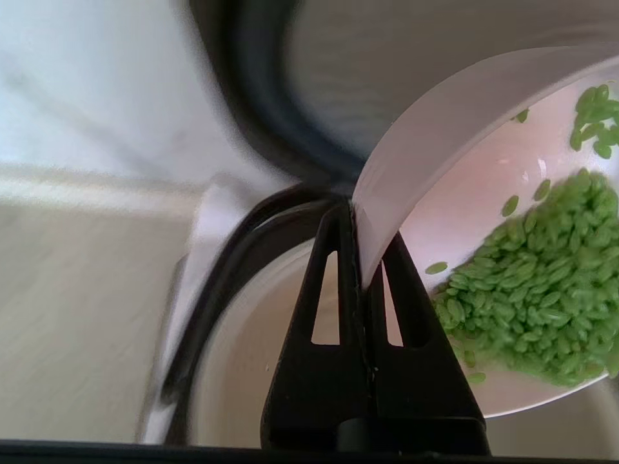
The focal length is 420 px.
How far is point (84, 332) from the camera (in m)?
0.39
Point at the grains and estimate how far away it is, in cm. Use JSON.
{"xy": [549, 296], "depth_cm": 15.6}
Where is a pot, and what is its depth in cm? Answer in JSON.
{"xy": [245, 361], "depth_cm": 22.9}
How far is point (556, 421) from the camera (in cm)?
27.5
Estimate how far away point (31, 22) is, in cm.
30.1
